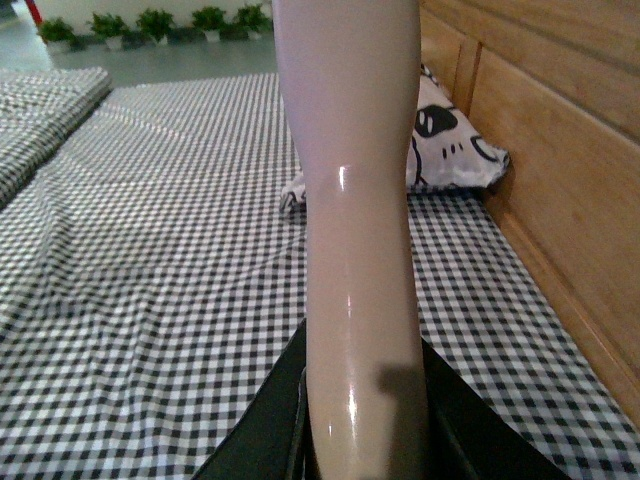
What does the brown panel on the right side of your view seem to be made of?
Wood
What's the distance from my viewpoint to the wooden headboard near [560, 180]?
52.2 centimetres
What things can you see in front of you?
A smooth beige-pink object, checkered bedding, a pillow, a wooden panel and potted plants
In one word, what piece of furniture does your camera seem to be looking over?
Bed
